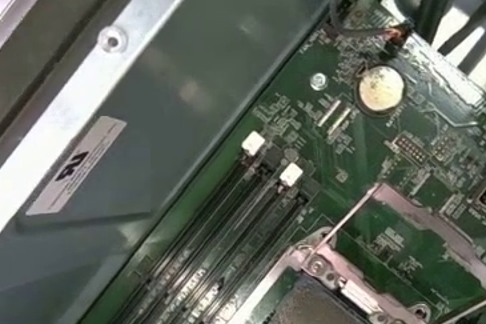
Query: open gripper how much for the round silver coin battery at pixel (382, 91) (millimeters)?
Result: 21
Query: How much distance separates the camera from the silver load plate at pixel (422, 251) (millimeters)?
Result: 244
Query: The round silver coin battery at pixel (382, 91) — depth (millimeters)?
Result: 234
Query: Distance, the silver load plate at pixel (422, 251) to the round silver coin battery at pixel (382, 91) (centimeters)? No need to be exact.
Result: 7
